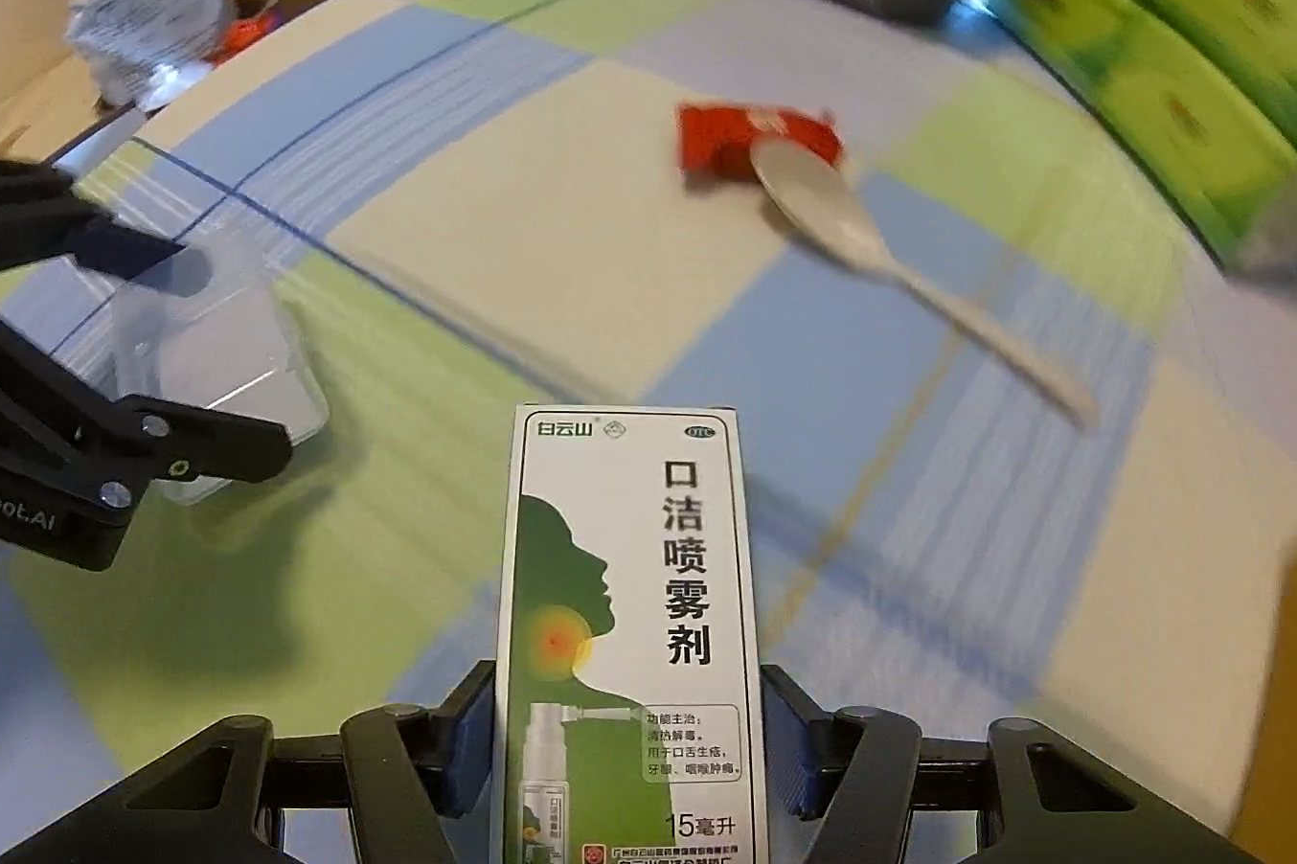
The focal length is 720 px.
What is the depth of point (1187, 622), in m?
0.181
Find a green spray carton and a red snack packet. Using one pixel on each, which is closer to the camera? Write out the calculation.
Green spray carton: pixel (627, 767), depth ≈ 12.3 cm
Red snack packet: pixel (717, 136), depth ≈ 24.2 cm
Depths: 12.3 < 24.2
Closer: green spray carton
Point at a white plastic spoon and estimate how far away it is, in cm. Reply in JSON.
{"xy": [819, 201], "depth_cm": 23.7}
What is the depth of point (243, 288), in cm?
19.8
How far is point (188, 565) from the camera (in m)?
0.186
